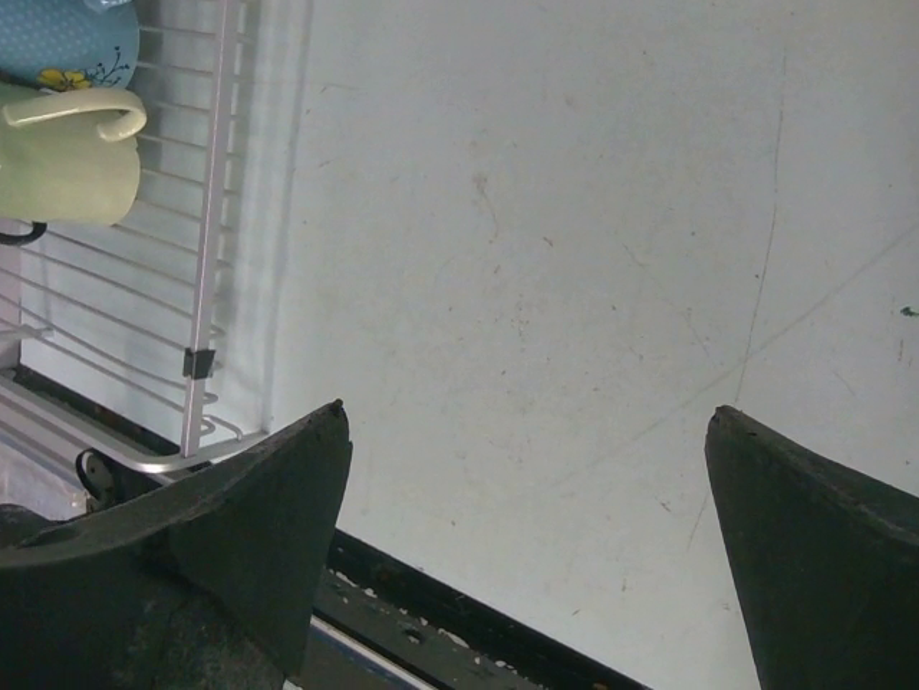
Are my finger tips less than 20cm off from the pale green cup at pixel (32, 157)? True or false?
false
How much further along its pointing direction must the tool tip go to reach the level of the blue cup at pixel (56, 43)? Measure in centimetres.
30.8
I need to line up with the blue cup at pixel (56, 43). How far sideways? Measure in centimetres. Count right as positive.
-29.7
